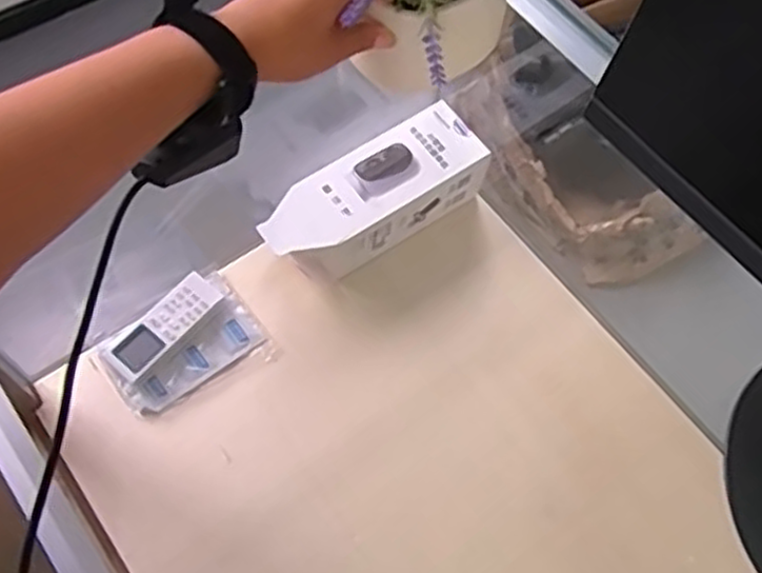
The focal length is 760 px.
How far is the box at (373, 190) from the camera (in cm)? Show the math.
Edges: (278, 255), (475, 136)
Real size across the view ≈ 24.5 cm
Size in pixels = √((475 − 278)² + (255 − 136)²) = 230 px
Depth = focal length × real size / size in pixels = 760 × 24.5 / 230 = 81.0 cm
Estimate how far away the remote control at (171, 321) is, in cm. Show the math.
Edges: (116, 370), (215, 286)
Real size across the view ≈ 13.0 cm
Size in pixels = √((215 − 116)² + (370 − 286)²) = 130 px
Depth = focal length × real size / size in pixels = 760 × 13.0 / 130 = 76.0 cm
